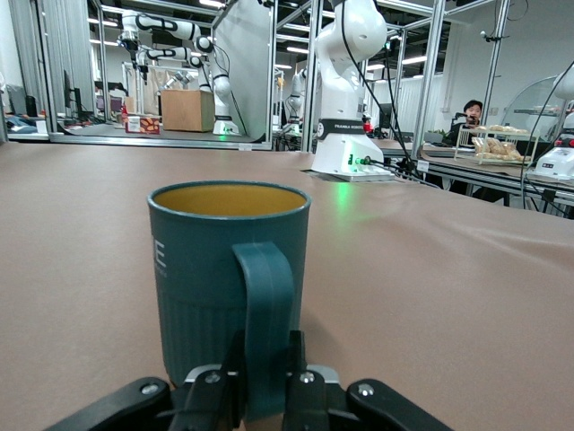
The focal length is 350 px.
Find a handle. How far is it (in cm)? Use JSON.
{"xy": [265, 267], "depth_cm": 12.2}
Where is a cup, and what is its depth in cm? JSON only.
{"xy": [230, 238], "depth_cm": 12.9}
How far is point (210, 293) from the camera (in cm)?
13.5
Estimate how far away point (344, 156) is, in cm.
86.5
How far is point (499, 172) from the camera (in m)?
1.354
